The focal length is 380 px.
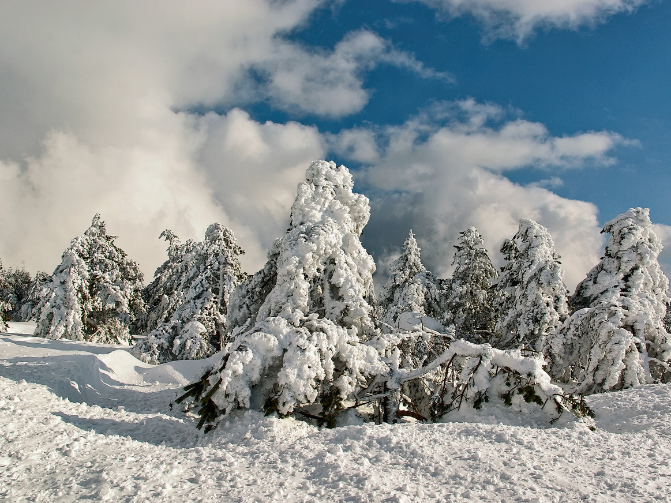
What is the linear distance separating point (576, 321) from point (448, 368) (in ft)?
19.7

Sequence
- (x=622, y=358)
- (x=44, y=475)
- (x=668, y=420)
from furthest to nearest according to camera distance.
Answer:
(x=622, y=358) → (x=668, y=420) → (x=44, y=475)

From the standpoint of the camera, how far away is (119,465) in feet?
16.3

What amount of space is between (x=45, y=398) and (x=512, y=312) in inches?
707

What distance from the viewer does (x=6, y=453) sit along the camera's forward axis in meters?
5.23

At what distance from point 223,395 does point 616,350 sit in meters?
10.5

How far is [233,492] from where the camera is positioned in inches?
176

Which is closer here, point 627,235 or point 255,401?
point 255,401

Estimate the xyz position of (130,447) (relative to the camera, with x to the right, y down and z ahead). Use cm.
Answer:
(-306, 292, 575)

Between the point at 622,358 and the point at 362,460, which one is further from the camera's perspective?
the point at 622,358

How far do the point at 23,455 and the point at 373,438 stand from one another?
15.7 feet

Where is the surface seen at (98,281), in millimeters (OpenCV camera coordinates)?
(-15637, 1975, 25515)

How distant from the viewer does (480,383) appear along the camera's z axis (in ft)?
26.7

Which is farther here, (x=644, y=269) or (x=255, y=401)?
(x=644, y=269)

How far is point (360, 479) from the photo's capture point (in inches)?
181

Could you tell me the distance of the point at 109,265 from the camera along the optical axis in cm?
2644

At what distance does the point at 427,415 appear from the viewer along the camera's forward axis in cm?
997

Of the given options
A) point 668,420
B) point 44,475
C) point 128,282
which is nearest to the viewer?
point 44,475

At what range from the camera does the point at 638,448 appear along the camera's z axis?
5628 mm

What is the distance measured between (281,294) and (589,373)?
9175 millimetres

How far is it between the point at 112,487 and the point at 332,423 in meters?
4.01

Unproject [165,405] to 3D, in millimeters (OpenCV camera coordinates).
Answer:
(-4503, 4087, 10233)

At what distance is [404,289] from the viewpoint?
26763 mm
